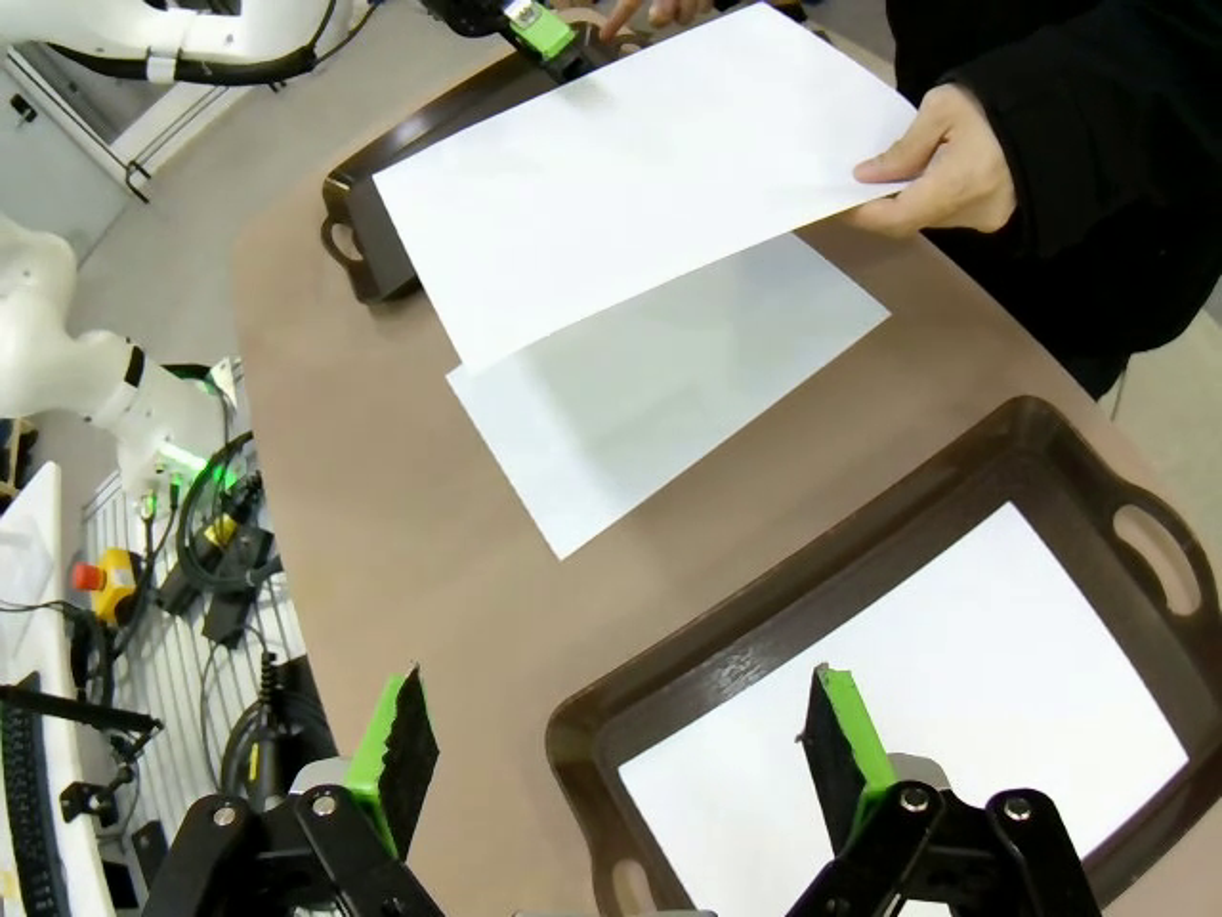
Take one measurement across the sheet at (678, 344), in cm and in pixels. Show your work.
True size ≈ 30.1 cm
Edge pixels: (503, 468), (814, 250)
Apparent size = √((814 − 503)² + (468 − 250)²) = 380 px
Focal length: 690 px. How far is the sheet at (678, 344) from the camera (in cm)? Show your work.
Depth = focal length × true size / apparent size = 690 × 30.1 / 380 = 54.7 cm
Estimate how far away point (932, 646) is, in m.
0.373
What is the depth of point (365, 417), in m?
0.592
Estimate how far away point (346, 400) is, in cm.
61.1
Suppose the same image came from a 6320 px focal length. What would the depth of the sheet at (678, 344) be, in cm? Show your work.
Depth = focal length × true size / apparent size = 6320 × 30.1 / 380 = 500.6 cm
